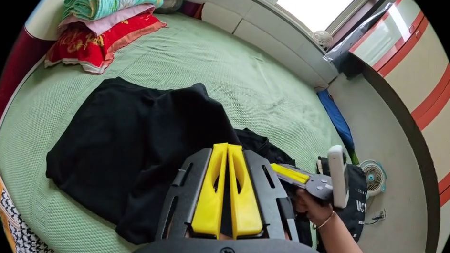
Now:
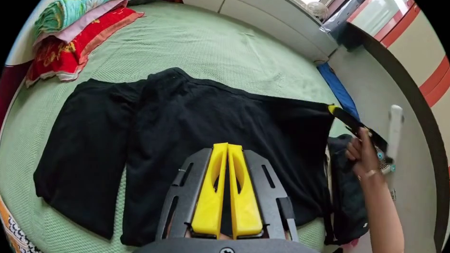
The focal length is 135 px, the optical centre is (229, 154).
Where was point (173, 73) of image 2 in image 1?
[198, 89]
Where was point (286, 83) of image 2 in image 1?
[288, 108]
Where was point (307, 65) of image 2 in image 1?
[308, 91]
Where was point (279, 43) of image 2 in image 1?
[284, 69]
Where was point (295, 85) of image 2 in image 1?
[296, 110]
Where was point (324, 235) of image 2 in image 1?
[316, 243]
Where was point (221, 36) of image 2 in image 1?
[235, 59]
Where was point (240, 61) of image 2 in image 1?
[251, 84]
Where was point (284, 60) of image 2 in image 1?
[287, 86]
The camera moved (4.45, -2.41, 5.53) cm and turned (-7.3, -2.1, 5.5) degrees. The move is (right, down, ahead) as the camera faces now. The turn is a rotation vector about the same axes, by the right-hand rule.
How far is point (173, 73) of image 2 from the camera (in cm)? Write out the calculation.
Match in image 1: (198, 89)
Lens distortion: too large to triangulate
Estimated depth ≈ 30.6 cm
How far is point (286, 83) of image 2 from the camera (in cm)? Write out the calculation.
Match in image 1: (288, 108)
Lens distortion: too large to triangulate
Estimated depth ≈ 60.2 cm
